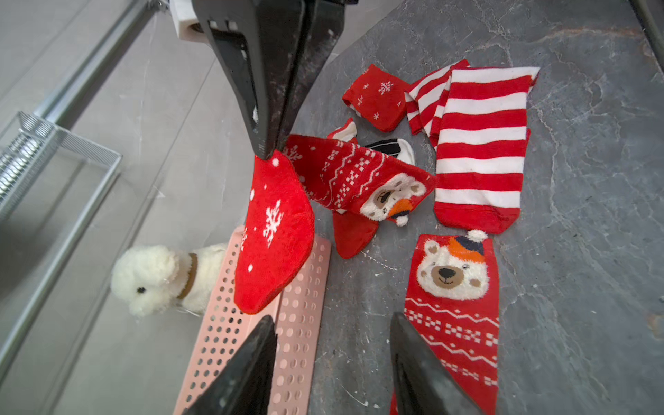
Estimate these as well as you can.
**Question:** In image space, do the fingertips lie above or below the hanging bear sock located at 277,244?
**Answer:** Below

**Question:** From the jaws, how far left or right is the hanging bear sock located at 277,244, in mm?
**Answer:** 28 mm left

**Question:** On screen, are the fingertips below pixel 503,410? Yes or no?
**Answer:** No

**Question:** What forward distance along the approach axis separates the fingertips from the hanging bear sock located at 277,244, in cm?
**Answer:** 3.4 cm

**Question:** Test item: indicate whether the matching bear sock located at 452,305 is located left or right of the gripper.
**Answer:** Right

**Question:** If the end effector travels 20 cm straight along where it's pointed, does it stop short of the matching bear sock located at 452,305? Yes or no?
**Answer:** No

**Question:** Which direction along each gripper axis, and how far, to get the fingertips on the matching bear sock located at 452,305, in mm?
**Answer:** 110 mm right / 88 mm down / 84 mm forward

